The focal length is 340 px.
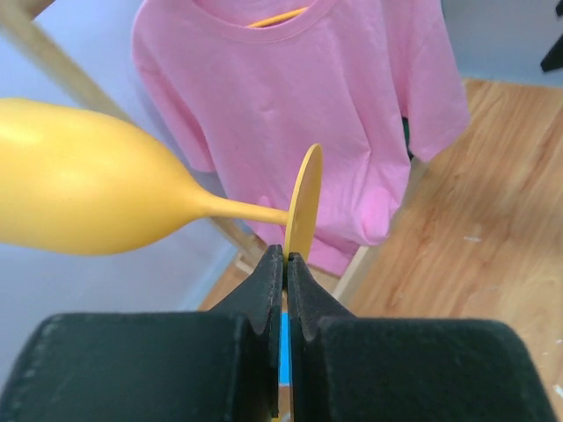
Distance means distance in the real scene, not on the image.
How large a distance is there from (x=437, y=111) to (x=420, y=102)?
2.9 centimetres

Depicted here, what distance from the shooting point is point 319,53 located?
0.436 m

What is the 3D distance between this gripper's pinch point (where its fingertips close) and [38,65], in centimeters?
25.6

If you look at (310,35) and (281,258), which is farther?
(310,35)

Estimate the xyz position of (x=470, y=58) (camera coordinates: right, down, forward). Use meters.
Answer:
(0.432, -0.367, 0.800)

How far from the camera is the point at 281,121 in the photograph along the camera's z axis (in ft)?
1.744

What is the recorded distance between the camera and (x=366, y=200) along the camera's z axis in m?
0.590

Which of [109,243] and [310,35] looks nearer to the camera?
[109,243]

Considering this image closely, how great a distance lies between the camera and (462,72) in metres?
0.841

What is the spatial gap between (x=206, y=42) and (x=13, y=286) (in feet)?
1.438

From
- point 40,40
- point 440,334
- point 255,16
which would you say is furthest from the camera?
point 255,16

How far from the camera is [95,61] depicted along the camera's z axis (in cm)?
47.4

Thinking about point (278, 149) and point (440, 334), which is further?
point (278, 149)

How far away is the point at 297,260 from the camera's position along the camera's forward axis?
12.7cm

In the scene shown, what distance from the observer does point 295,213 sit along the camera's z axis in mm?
147

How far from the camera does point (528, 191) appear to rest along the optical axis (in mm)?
594

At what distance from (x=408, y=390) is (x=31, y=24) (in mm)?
326

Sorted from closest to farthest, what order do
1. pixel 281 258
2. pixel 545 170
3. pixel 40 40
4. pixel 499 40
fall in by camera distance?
pixel 281 258
pixel 40 40
pixel 545 170
pixel 499 40

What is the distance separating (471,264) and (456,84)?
0.952 ft

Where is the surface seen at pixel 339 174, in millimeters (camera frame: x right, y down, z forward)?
(92, -69, 599)

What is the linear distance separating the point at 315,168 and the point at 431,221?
0.533 meters

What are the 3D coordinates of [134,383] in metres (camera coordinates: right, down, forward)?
(-0.014, 0.015, 0.031)

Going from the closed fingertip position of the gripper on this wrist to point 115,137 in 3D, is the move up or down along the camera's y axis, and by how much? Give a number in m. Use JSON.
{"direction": "up", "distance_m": 0.055}

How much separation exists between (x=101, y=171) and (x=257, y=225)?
531mm

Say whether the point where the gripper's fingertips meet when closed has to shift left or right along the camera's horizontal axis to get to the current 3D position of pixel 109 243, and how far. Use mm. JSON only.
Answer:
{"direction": "left", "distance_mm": 88}

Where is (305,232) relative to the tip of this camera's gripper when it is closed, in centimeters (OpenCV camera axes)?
(1.0, -0.9, 2.9)

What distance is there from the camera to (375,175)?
1.915 ft
